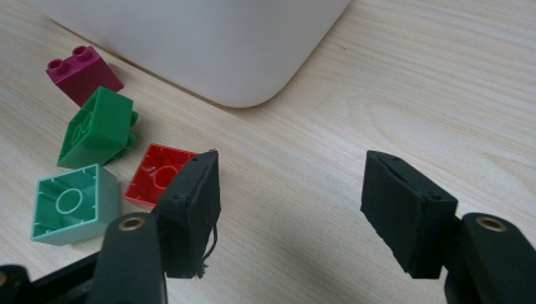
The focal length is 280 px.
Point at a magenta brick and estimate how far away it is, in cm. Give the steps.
Pixel: (81, 72)
Endpoints: (64, 92), (103, 61)
Apparent size = sqrt((103 - 64)**2 + (92 - 61)**2) = 50 px
Physical size ~ 3.0 cm
Depth = focal length * physical size / apparent size = 280 * 3.0 / 50 = 16.8 cm
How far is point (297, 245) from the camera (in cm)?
14.0
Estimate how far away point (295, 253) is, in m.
0.14
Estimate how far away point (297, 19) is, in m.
0.14
